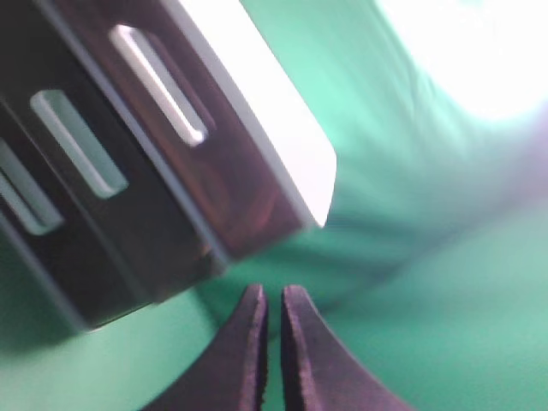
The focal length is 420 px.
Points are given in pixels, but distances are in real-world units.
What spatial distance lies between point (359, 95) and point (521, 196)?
238mm

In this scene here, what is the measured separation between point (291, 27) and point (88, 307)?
398mm

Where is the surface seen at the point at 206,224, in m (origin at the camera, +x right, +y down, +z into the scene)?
(-0.063, 0.031, 0.380)

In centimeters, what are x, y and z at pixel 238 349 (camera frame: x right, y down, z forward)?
(-0.7, 3.1, 8.2)

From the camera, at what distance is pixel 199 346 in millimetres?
665

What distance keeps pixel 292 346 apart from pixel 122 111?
0.32 metres

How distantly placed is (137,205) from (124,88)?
10.5 centimetres

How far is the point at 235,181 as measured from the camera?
36.0 cm

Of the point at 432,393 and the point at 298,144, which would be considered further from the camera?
the point at 432,393

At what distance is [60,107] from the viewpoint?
0.38 metres

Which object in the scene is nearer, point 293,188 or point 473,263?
point 293,188

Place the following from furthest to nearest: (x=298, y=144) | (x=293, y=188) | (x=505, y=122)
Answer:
(x=505, y=122) → (x=298, y=144) → (x=293, y=188)

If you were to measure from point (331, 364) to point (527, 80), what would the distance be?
0.52m

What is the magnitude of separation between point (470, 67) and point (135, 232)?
1.362 feet

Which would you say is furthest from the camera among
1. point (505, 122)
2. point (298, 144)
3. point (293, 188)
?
point (505, 122)

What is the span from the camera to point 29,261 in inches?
17.68

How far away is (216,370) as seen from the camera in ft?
0.24

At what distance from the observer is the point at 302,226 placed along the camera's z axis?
359 millimetres

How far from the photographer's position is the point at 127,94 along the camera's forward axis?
0.36m

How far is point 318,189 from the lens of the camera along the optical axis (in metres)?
0.41

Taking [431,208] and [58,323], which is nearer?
[58,323]

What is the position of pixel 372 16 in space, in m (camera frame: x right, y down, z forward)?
(0.112, -0.203, 0.495)

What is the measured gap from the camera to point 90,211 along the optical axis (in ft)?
1.34
